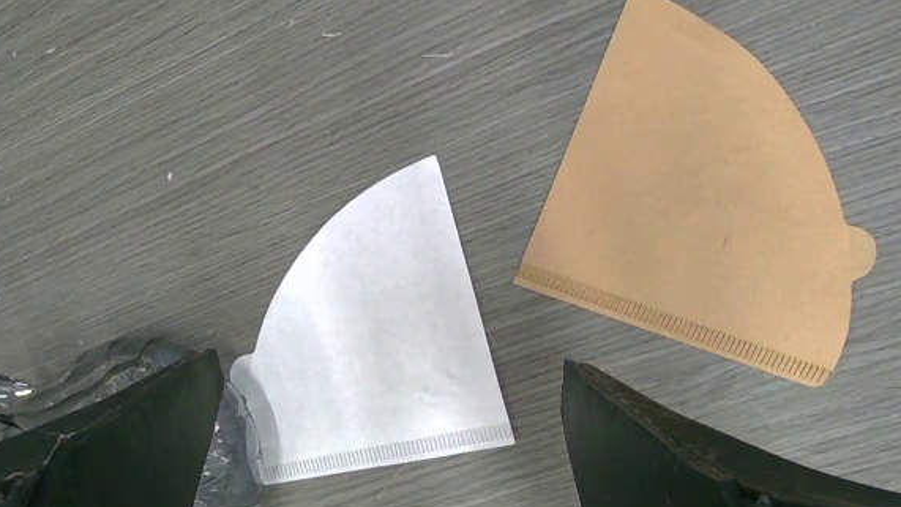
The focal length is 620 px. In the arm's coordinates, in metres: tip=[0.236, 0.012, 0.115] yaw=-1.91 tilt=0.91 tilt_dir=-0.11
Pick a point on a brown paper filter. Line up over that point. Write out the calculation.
Brown paper filter: pixel (691, 223)
Going straight down, the gripper lands at: (463, 348)
Gap right in the picture ≈ 0.084 m
Gap up in the picture ≈ 0.047 m
Picture right, in the arm's axes = (cos(yaw), sin(yaw)) = (cos(-1.91), sin(-1.91)) = (-0.333, -0.943)
Picture up, in the arm's axes = (-sin(yaw), cos(yaw)) = (0.943, -0.333)
Move = gap right × picture right + gap up × picture up = 0.084 × (-0.333, -0.943) + 0.047 × (0.943, -0.333) = (0.016, -0.095) m
New position = tip + move = (0.236, 0.012) + (0.016, -0.095) = (0.252, -0.083) m
Length of the move = √(0.016² + (-0.095)²) = 0.096 m
Lined up before the move (within 0.02 m)? 0.096 ≥ 0.02, so no
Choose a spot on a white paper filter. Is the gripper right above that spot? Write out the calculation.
White paper filter: pixel (370, 368)
Going straight down, the gripper lands at: (463, 348)
Gap right in the picture ≈ -0.039 m
Gap up in the picture ≈ -0.010 m
Picture right, in the arm's axes = (cos(yaw), sin(yaw)) = (cos(-1.91), sin(-1.91)) = (-0.333, -0.943)
Picture up, in the arm's axes = (-sin(yaw), cos(yaw)) = (0.943, -0.333)
Move = gap right × picture right + gap up × picture up = -0.039 × (-0.333, -0.943) + (-0.010) × (0.943, -0.333) = (0.004, 0.040) m
New position = tip + move = (0.236, 0.012) + (0.004, 0.040) = (0.240, 0.052) m
Length of the move = √(0.004² + 0.040²) = 0.040 m
Lined up (within 0.02 m)? 0.040 ≥ 0.02, so no
